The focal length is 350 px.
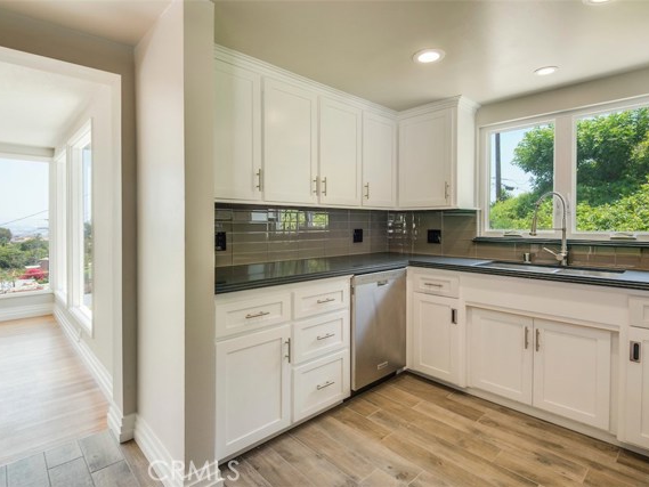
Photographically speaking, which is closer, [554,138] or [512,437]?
[512,437]

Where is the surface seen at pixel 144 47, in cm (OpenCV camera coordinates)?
(-92, -99, 173)

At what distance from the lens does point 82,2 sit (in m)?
1.42

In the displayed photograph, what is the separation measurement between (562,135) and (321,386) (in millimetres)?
2478

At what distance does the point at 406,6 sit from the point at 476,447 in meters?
2.22

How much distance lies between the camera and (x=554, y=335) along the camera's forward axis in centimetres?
204

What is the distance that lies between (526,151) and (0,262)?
5895 millimetres

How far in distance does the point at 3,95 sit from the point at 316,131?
7.83 ft

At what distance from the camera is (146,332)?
5.88 ft

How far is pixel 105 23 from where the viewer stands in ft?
5.22

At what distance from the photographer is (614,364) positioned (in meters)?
1.87

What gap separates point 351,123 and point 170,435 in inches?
91.7

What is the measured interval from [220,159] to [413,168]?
1750 millimetres

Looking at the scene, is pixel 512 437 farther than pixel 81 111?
No

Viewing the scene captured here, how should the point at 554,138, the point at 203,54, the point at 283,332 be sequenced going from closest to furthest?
the point at 203,54 < the point at 283,332 < the point at 554,138

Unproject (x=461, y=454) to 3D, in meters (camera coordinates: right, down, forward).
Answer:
(0.71, 1.09, 1.81)

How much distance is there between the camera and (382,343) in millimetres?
2463

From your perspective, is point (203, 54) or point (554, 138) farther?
point (554, 138)

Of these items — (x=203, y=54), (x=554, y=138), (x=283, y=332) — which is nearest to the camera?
(x=203, y=54)

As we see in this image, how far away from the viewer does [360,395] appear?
2.40 m

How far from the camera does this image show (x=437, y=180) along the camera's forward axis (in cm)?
286

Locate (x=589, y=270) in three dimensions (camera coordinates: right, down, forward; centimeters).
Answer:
(179, 19, 238)

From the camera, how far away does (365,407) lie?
7.38 feet
